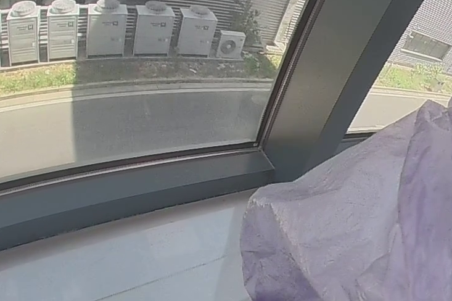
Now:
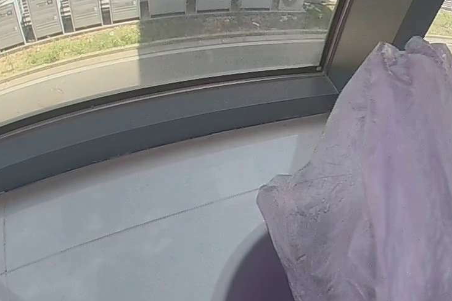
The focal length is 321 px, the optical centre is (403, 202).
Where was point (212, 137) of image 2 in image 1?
[154, 213]
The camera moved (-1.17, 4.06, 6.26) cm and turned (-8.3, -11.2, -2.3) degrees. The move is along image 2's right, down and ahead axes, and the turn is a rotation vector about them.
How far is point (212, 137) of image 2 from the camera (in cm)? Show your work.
Match in image 1: (154, 213)
Lens distortion: too large to triangulate
Depth ≈ 51.7 cm
